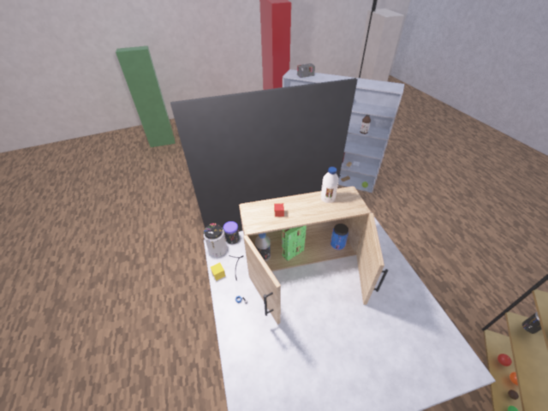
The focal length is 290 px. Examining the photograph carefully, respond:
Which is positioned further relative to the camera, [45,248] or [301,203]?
[45,248]

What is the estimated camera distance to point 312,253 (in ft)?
4.332

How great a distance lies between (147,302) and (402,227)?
1979 mm

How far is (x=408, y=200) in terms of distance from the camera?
254.1cm

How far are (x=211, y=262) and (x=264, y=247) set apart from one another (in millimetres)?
270

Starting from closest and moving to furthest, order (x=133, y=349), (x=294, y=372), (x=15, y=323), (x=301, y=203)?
1. (x=294, y=372)
2. (x=301, y=203)
3. (x=133, y=349)
4. (x=15, y=323)

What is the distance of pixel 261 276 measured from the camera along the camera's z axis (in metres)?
1.030

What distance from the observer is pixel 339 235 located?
1258 mm

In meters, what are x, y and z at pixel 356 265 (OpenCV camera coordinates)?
(0.370, 0.266, 1.283)

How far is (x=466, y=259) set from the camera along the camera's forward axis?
2.090m

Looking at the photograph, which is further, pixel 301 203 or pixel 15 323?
pixel 15 323

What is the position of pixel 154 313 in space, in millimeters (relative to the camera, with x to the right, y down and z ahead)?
(-762, 691, 1828)

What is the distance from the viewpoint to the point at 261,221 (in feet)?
3.607

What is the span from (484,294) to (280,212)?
1678mm

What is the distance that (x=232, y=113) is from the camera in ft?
4.399

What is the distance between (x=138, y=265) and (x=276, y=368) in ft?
4.890

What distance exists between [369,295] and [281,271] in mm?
378

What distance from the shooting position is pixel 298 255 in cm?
131.1

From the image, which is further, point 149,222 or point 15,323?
point 149,222

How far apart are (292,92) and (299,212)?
0.604 m

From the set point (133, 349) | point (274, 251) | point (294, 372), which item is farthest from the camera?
point (133, 349)

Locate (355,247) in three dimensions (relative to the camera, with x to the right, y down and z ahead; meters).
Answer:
(0.371, 0.192, 1.300)

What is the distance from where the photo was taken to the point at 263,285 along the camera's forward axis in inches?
41.59
